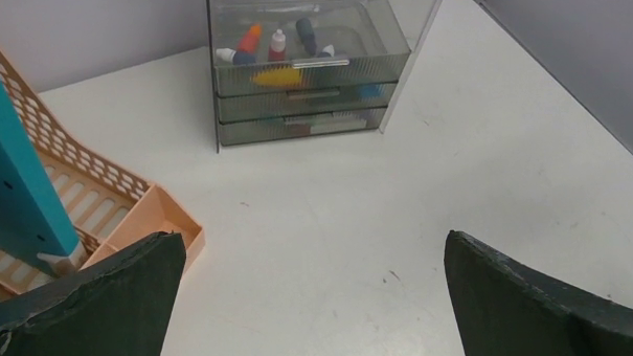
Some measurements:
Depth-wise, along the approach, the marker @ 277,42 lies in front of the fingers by 0.360m.
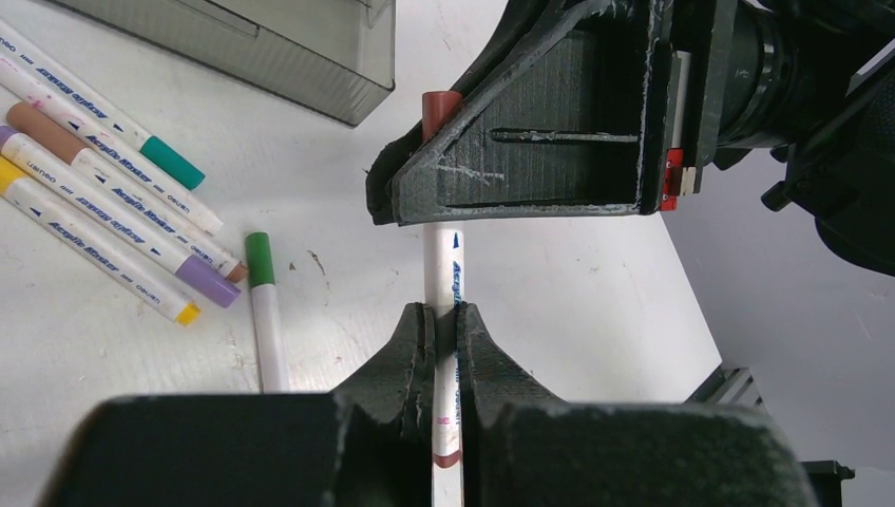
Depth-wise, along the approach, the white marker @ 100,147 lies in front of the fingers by 0.100m.
